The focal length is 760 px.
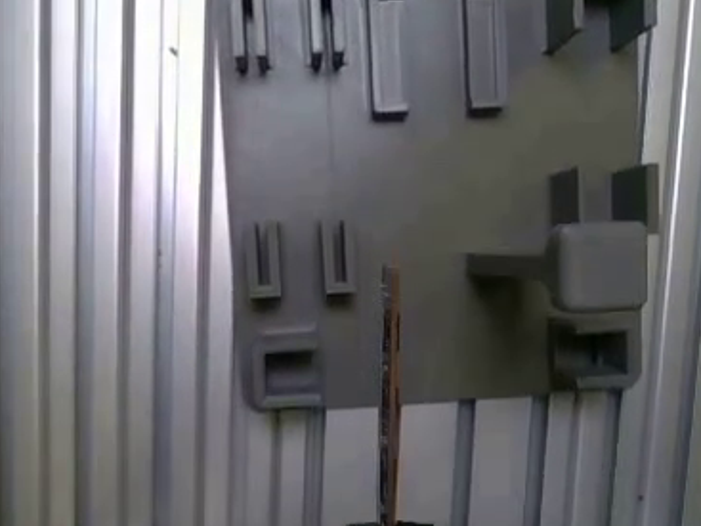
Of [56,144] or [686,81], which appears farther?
[686,81]

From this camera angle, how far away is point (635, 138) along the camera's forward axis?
387 millimetres

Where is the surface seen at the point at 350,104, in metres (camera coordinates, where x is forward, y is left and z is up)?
(0.373, 0.000, 0.075)

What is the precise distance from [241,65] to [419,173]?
9.8 cm

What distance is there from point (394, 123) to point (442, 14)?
0.06 m

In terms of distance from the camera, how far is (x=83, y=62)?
1.214ft

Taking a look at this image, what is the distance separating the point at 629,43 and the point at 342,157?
0.481 ft

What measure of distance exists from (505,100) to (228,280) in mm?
159

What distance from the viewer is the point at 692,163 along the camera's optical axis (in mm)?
395

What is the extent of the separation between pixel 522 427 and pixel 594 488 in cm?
5.2

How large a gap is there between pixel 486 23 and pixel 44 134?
0.22m

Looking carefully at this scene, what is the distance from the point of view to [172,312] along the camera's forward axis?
0.37 m

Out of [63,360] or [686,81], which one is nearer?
[63,360]

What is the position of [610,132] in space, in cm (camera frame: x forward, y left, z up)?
(38.5, -12.8, 6.3)

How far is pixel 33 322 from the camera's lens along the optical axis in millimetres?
368

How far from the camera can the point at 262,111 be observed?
0.37 m

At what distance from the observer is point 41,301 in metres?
0.37

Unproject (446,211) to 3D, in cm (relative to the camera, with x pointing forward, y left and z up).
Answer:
(37.8, -4.7, 2.5)

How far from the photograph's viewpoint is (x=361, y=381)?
378 millimetres

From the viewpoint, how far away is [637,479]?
39.4 cm

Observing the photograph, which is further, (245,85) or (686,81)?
(686,81)
